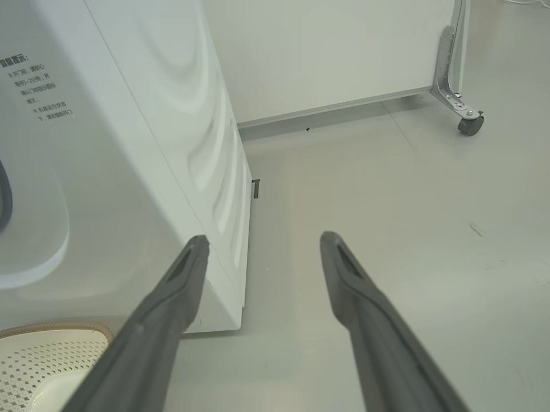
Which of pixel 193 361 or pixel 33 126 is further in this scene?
pixel 193 361

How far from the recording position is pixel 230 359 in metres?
0.48

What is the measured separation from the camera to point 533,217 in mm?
568

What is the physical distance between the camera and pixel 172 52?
0.34m

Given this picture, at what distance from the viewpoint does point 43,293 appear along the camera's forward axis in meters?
0.39

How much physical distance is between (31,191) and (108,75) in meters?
0.16

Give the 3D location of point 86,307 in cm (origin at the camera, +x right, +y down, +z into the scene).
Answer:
(-28.9, 15.6, 41.9)

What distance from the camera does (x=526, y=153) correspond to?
0.70 m

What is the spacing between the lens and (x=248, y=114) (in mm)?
895

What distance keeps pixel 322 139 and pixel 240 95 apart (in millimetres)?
290

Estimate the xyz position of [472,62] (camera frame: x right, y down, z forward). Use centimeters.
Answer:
(77.5, -56.2, 111.1)

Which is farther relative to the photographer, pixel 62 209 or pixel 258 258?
pixel 258 258

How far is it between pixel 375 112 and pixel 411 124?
140mm

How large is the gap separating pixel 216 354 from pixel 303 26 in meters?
0.80

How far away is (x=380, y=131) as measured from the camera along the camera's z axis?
2.904ft

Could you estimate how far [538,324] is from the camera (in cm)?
43.1

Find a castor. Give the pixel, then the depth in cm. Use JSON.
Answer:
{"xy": [470, 123], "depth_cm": 77.1}
